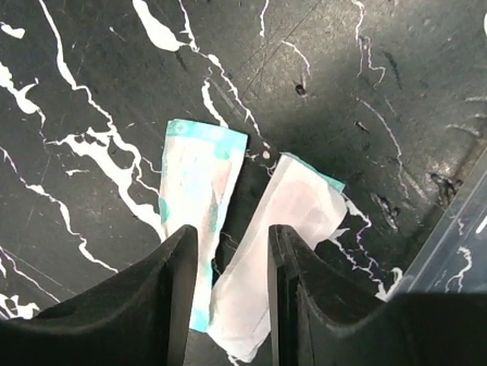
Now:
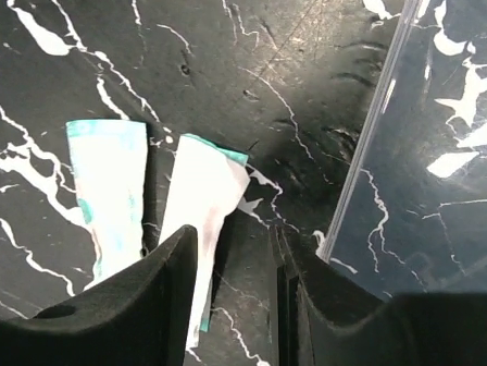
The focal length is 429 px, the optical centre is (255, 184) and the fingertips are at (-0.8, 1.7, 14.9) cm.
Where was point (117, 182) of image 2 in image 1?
[205, 188]
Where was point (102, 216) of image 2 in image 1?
[179, 218]
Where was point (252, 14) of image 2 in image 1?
[383, 50]
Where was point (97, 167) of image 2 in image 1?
[186, 169]
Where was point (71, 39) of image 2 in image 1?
[185, 37]
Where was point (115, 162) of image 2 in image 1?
[207, 168]
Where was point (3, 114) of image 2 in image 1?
[90, 98]
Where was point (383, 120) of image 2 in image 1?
out of view
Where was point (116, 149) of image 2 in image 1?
[210, 155]
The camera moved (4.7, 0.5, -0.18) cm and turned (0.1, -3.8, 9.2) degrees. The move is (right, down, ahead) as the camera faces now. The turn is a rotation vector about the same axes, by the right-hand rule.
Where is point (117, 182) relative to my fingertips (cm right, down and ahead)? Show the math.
Match in image 1: (205, 188)
Lens distortion: small
Without the rotation = (205, 188) rotated by (-0.1, 3.8, -9.2) degrees = (235, 194)
Disparity in x = 235 − 117 = 118 px
Pixels from centre = 235 − 255 = -20 px
Depth = (focal length × move right − pixels from centre × move ahead) / disparity = (429 × 4.7 − (-20) × (-0.18)) / 118 = (2016.3 − 3.6) / 118 = 2012.7 / 118 = 17.1 cm
Right of the camera = (x − centre x) × depth / focal length = (117 − 255) × 17.1 / 429 = -5.5 cm
Down from the camera = (y − centre y) × depth / focal length = (182 − 184) × 17.1 / 429 = -0.1 cm
From the fingertips = (right, down, depth) − fingertips = (-5.5, -0.1, 17.1) − (-0.8, 1.7, 14.9) = (-4.7, -1.8, 2.2) cm
Is that point where the fingertips would close? no
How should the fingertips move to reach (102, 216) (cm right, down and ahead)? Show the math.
Match in image 1: (179, 218)
Lens distortion: small
Without the rotation = (179, 218) rotated by (-0.1, 3.8, -9.2) degrees = (214, 228)
Disparity in x = 214 − 102 = 112 px
Pixels from centre = 214 − 255 = -41 px
Depth = (focal length × move right − pixels from centre × move ahead) / disparity = (429 × 4.7 − (-41) × (-0.18)) / 112 = (2016.3 − 7.38) / 112 = 2008.92 / 112 = 17.9 cm
Right of the camera = (x − centre x) × depth / focal length = (102 − 255) × 17.9 / 429 = -6.4 cm
Down from the camera = (y − centre y) × depth / focal length = (216 − 184) × 17.9 / 429 = 1.3 cm
From the fingertips = (right, down, depth) − fingertips = (-6.4, 1.3, 17.9) − (-0.8, 1.7, 14.9) = (-5.6, -0.4, 3.0) cm
Is that point where the fingertips would close? no
